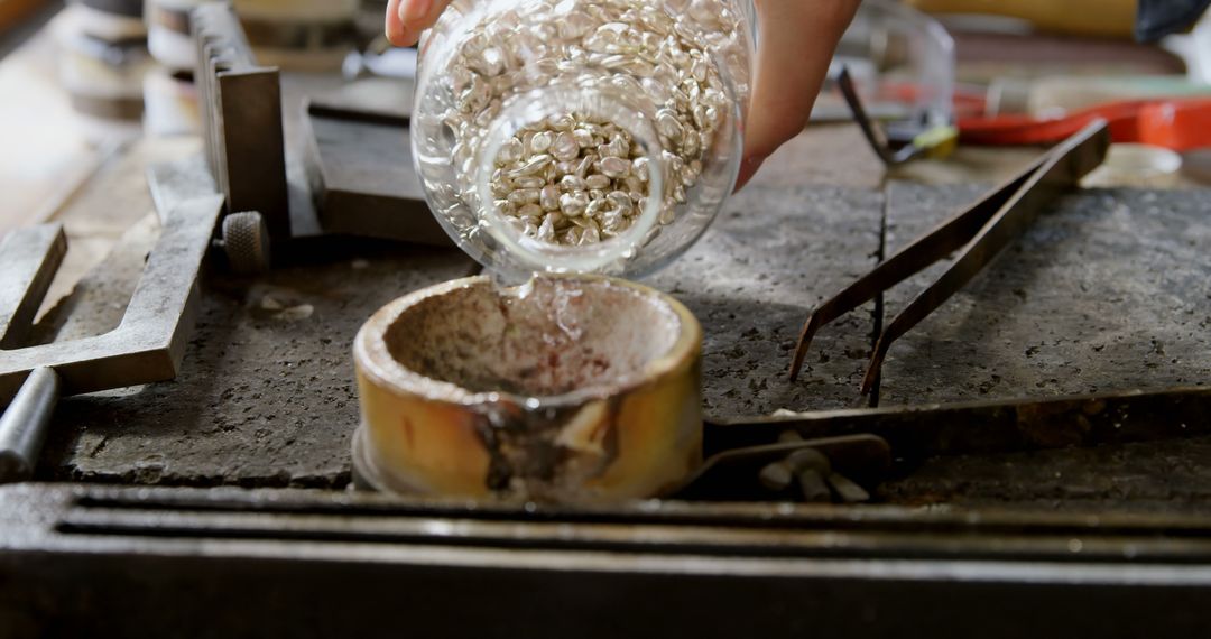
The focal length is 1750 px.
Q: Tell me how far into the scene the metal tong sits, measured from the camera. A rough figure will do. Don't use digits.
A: Fifty-one centimetres
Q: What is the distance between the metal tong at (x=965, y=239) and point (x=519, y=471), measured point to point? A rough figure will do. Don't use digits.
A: Twenty centimetres
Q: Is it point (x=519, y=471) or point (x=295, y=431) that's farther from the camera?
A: Point (x=295, y=431)
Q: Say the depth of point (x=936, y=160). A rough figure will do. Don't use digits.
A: Sixty-six centimetres
